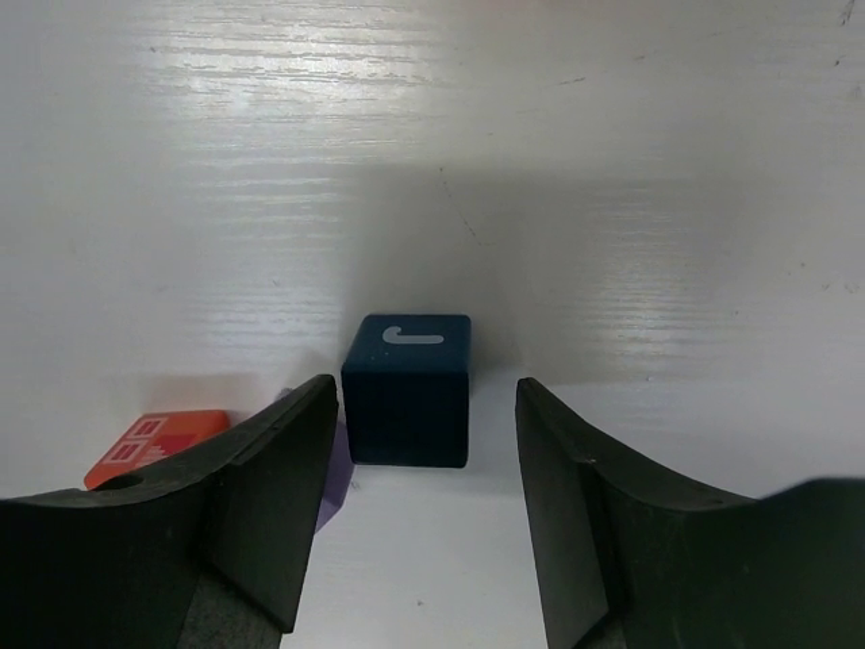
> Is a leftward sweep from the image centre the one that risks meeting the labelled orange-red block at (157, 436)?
Yes.
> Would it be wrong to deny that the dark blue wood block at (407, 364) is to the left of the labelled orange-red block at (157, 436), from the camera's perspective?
No.
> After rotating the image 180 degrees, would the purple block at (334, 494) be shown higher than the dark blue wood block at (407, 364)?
Yes.
